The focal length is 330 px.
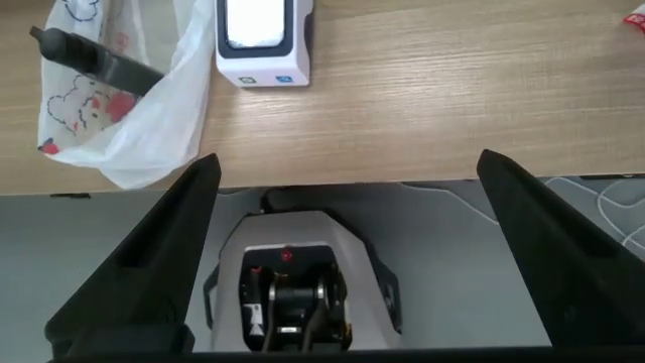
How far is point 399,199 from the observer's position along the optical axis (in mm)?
1107

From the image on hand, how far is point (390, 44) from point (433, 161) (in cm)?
14.2

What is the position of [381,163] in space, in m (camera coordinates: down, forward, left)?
(-0.015, 0.374, -0.067)

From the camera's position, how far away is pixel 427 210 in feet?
3.578

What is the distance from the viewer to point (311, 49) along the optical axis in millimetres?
393

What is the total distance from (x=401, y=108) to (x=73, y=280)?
5.086 feet

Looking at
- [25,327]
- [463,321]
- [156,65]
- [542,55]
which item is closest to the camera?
[542,55]

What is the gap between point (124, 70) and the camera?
0.357 metres

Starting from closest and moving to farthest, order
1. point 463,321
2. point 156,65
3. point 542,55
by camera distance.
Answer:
point 542,55
point 156,65
point 463,321

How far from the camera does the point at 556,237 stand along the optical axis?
0.079m

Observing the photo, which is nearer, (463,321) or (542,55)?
(542,55)

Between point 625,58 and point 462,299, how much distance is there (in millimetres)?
909

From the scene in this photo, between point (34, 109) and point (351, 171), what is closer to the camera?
point (351, 171)

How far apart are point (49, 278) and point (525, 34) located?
1.777 metres

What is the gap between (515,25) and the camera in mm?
348

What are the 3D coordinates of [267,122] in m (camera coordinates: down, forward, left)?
(-0.067, 0.402, 0.067)

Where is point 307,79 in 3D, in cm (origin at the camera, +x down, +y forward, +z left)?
(-11.3, 38.0, 1.7)

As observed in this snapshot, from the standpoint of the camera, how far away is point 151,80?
0.396m

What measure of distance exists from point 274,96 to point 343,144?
0.104 metres

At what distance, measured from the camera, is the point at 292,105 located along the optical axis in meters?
0.396

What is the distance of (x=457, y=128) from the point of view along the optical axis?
0.358 metres

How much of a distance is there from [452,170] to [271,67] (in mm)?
225
